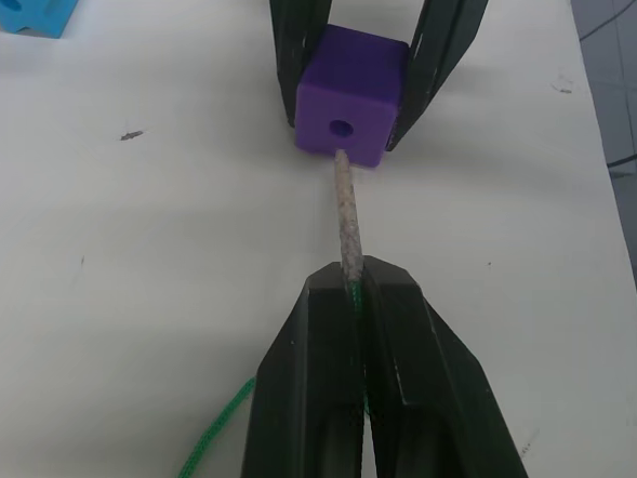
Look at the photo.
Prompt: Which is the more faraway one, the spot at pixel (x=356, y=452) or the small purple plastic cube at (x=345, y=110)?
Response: Given the spot at pixel (x=356, y=452) and the small purple plastic cube at (x=345, y=110), the farther one from the lens is the small purple plastic cube at (x=345, y=110).

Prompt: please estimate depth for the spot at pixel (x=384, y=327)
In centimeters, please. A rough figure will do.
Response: In this image, the depth of the spot at pixel (x=384, y=327) is roughly 7cm.

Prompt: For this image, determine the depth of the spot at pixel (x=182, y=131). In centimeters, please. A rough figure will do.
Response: The z-distance from the camera to the spot at pixel (x=182, y=131) is 15cm.

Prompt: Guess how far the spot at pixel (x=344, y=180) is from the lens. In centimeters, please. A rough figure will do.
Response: Looking through the camera, the spot at pixel (x=344, y=180) is about 13cm away.

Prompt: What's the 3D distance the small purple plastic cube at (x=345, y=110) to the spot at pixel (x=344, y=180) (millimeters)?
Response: The segment joining the small purple plastic cube at (x=345, y=110) and the spot at pixel (x=344, y=180) has a length of 20mm.

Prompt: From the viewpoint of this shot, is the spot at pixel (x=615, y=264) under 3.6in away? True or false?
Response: false

